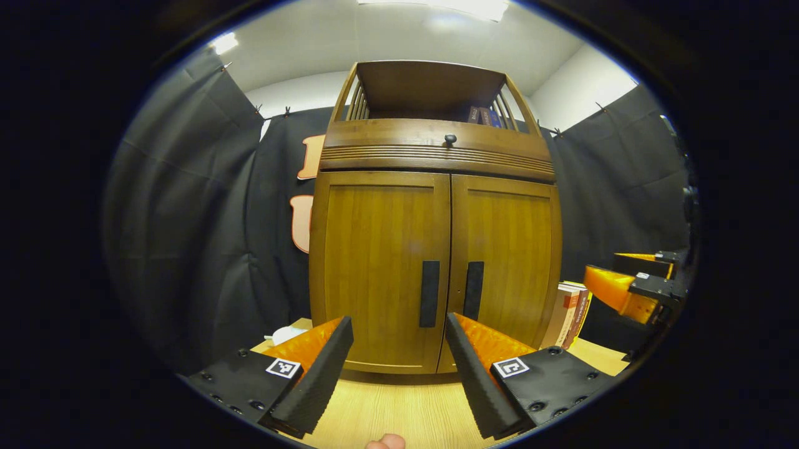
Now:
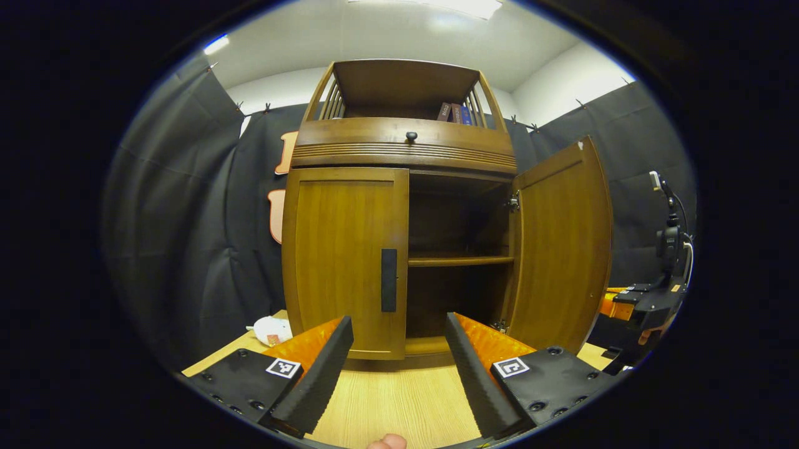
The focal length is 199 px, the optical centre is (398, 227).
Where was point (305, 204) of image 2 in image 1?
[336, 210]
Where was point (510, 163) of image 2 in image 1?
[548, 169]
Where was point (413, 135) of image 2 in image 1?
[452, 137]
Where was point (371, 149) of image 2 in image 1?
[406, 153]
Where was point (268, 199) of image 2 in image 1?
[290, 204]
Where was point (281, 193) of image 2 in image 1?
[305, 199]
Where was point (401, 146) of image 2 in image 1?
[438, 149]
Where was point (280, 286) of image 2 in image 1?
[304, 295]
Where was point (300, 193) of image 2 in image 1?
[330, 198]
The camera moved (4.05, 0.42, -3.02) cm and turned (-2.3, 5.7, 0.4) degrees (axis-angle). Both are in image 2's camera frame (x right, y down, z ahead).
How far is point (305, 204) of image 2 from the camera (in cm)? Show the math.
In image 1: (336, 210)
Lens distortion: small
Without the rotation = (336, 210) rotated by (2.3, -5.7, -0.4) degrees = (313, 202)
Parallax in x = 313 - 305 = 8 px, too small to triangulate
Depth ≈ 39.8 cm
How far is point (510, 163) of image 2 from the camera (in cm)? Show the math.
In image 1: (548, 169)
Lens distortion: too large to triangulate
Depth ≈ 42.3 cm
